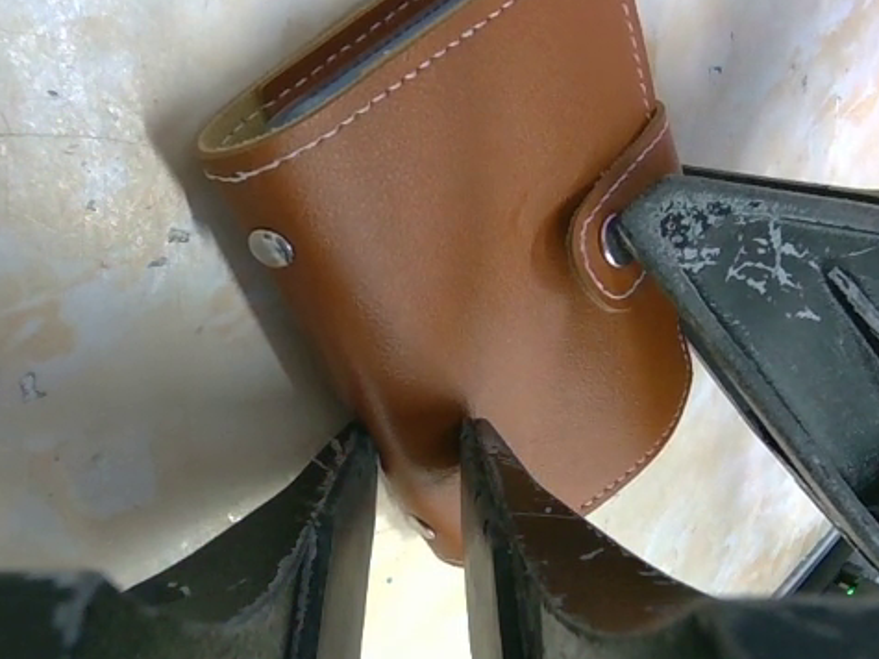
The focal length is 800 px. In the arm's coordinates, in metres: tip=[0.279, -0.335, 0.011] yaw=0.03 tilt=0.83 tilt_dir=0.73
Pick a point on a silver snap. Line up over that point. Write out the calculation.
Silver snap: pixel (267, 243)
Spot straight below the gripper: (409, 438)
Offset right in the image ≈ -0.030 m
Offset up in the image ≈ 0.044 m
Image right, in the arm's axes = (cos(yaw), sin(yaw)) = (cos(0.03), sin(0.03)) = (1.000, 0.030)
Image up, in the arm's axes = (-sin(yaw), cos(yaw)) = (-0.030, 1.000)
Move = offset right × image right + offset up × image up = -0.030 × (1.000, 0.030) + 0.044 × (-0.030, 1.000) = (-0.031, 0.043) m
Target = tip + move = (0.279, -0.335) + (-0.031, 0.043) = (0.248, -0.292) m
Distance to move = √((-0.031)² + 0.043²) = 0.053 m
Lined up already (within 0.02 m)? 0.053 ≥ 0.02, so no
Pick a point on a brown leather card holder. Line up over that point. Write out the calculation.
Brown leather card holder: pixel (432, 160)
Spot straight below the gripper: (409, 438)
Offset right in the image ≈ -0.005 m (measured parallel to the ground, though from here the point appears right of the landing spot)
Offset up in the image ≈ 0.053 m
Image right, in the arm's axes = (cos(yaw), sin(yaw)) = (cos(0.03), sin(0.03)) = (1.000, 0.030)
Image up, in the arm's axes = (-sin(yaw), cos(yaw)) = (-0.030, 1.000)
Move = offset right × image right + offset up × image up = -0.005 × (1.000, 0.030) + 0.053 × (-0.030, 1.000) = (-0.007, 0.053) m
Target = tip + move = (0.279, -0.335) + (-0.007, 0.053) = (0.272, -0.282) m
Distance to move = √((-0.007)² + 0.053²) = 0.053 m
Lined up already (within 0.02 m)? 0.053 ≥ 0.02, so no
